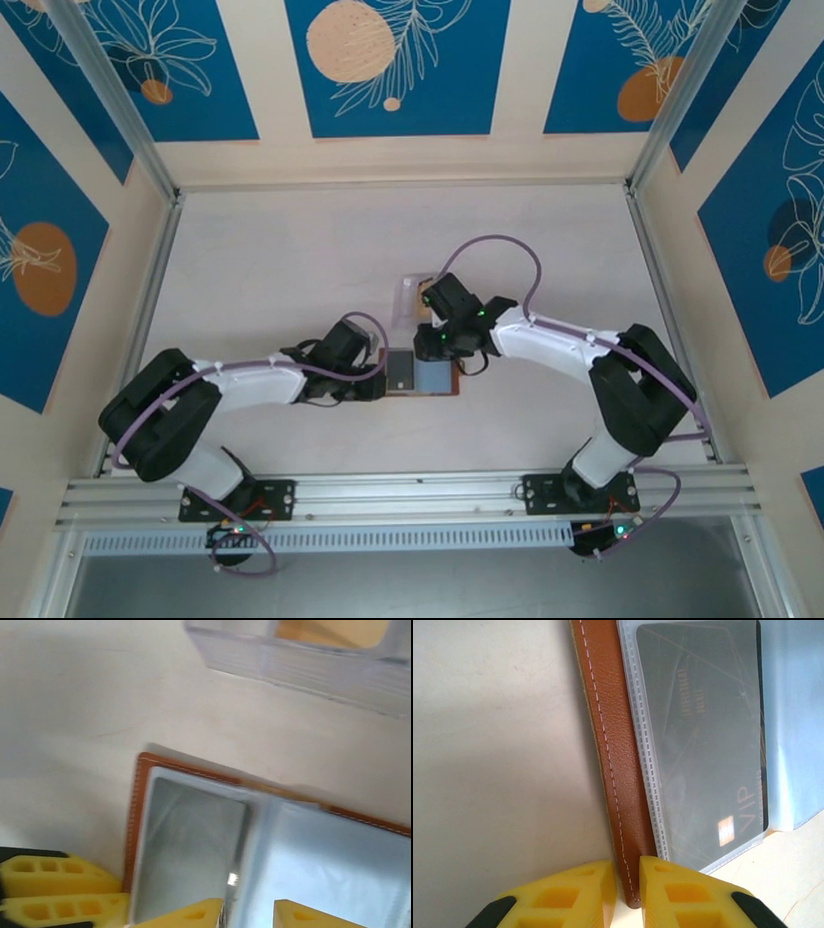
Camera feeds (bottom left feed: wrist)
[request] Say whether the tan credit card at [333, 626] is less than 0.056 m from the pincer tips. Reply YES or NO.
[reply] NO
